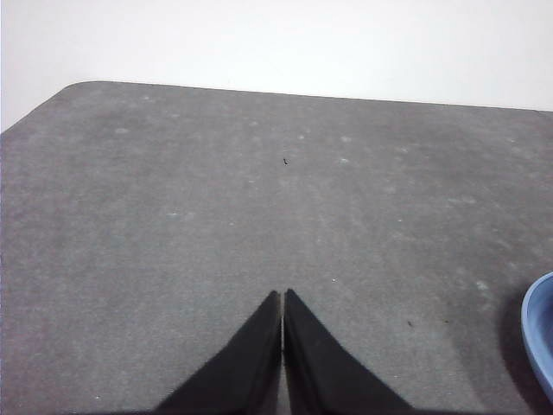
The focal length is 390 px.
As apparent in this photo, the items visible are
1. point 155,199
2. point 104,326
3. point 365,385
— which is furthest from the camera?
point 155,199

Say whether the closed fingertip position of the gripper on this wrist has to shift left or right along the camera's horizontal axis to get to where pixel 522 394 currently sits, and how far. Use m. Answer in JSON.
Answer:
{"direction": "right", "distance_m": 0.144}

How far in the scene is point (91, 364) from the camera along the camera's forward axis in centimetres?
22.9

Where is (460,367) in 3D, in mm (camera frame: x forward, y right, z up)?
(249, 112, -101)

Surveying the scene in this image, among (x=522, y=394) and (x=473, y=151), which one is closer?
(x=522, y=394)

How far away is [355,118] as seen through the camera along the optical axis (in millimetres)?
626

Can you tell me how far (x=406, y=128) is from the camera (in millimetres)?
612

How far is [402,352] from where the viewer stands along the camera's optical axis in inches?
10.07

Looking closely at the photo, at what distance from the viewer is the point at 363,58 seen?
68.2 cm

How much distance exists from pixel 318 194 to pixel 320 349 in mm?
335

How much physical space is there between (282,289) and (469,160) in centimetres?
36.5

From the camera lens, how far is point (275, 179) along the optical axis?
0.436 meters

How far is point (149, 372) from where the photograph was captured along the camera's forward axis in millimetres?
228

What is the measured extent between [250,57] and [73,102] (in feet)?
0.932

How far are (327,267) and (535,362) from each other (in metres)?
0.148

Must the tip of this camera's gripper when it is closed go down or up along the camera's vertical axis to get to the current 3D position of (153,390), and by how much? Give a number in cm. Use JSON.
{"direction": "down", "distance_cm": 7.1}

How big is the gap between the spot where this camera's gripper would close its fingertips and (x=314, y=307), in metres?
0.165

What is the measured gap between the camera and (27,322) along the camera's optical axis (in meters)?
0.249

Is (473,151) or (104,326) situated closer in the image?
(104,326)

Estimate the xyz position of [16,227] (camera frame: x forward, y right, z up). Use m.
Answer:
(0.326, -0.220, -0.016)

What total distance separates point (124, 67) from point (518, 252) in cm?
63.1

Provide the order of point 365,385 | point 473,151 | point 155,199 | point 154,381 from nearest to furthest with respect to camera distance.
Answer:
point 365,385, point 154,381, point 155,199, point 473,151

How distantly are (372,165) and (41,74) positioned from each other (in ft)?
1.862

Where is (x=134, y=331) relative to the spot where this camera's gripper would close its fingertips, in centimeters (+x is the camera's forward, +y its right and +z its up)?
(12.7, -9.5, -4.9)

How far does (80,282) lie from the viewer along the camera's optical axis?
0.923 ft

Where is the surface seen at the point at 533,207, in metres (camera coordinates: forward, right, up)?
(0.435, 0.276, 0.000)
